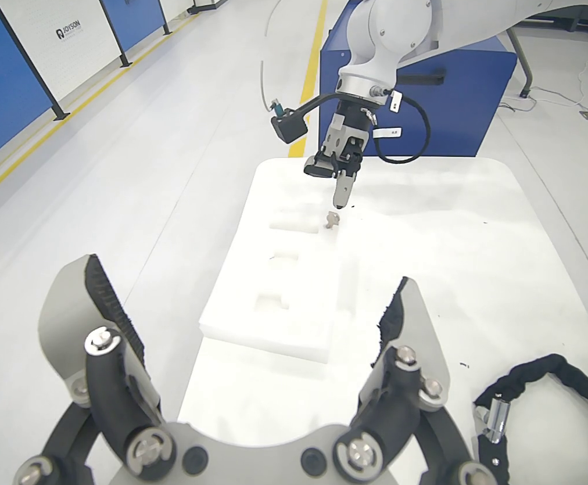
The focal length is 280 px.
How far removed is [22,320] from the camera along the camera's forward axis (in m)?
1.121

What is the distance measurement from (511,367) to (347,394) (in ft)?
0.758

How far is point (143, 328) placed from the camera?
1088 millimetres

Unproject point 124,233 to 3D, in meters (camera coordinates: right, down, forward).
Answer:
(-0.967, -0.059, 1.487)

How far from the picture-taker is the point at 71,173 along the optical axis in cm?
194.8

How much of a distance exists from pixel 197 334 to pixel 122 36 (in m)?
4.442

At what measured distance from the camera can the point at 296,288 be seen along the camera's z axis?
0.455 metres

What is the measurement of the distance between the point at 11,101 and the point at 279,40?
299.4 cm

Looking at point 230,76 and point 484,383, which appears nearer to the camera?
point 484,383

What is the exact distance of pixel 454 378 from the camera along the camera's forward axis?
385 millimetres

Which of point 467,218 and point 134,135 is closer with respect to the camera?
point 467,218

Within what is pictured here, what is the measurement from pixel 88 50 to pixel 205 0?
356.4cm

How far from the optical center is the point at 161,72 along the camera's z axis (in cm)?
328.0

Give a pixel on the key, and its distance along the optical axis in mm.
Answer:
(333,219), 547 mm

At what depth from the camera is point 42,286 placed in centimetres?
125.8

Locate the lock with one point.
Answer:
(557, 449)

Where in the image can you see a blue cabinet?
(425, 99)

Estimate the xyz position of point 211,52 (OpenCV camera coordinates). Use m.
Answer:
(-1.038, -2.422, 3.544)

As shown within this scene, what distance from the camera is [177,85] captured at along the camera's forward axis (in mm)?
2908

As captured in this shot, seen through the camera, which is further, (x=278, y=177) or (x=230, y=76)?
(x=230, y=76)
